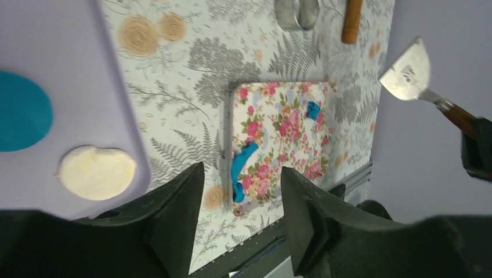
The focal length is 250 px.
Input: How far in front of the tool tip does the lavender tray @ (57, 51) sit along the gripper's axis, ignoring sideways offset?
Output: 11.3 centimetres.
Input: Need the left-right offset of the spatula @ (405, 77) wrt the fingertips.
Output: 24.6 centimetres to the right.
Input: Can you see if the lavender tray @ (57, 51) is left of the fingertips?
Output: Yes.
Input: For the dumpling wrapper @ (96, 170), what's the left/right correction for the gripper?
Output: 14.9 centimetres to the left.
Input: What advance is still needed to bring the fingertips level with the spatula @ (405, 77)?
Output: 23.8 centimetres.
Input: Does the wooden handle @ (456, 114) lie left or right of the jaws?
Output: Right.
Input: how far ahead of the gripper tips is the dumpling wrapper @ (96, 170) along its axis
Output: 5.6 centimetres.
